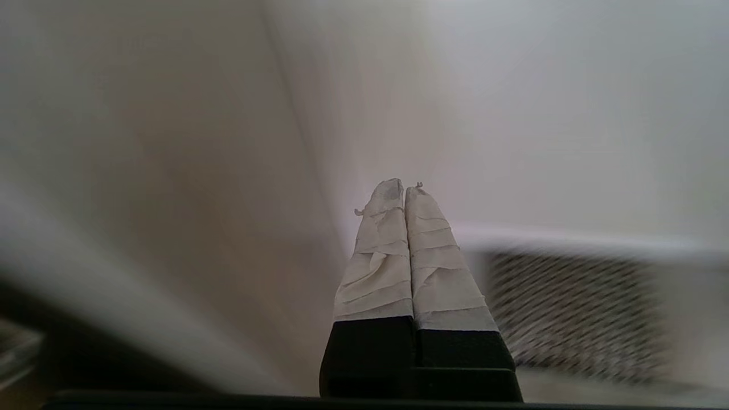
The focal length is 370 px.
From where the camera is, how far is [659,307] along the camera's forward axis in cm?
55.7

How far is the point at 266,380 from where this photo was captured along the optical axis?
35.3 cm

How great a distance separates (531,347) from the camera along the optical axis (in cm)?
57.9

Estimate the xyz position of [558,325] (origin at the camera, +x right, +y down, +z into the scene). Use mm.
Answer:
(306, 183, 583)

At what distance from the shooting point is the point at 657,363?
533 millimetres

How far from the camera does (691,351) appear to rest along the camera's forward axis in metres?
0.527

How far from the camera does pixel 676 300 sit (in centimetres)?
55.7

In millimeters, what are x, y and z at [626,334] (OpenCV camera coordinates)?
(395, 189, 555)

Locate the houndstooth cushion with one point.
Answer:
(569, 307)

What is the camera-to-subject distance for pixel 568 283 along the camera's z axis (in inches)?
24.16

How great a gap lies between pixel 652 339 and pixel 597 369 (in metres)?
0.091

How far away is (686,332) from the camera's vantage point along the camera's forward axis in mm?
539

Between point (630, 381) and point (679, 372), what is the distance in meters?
0.062
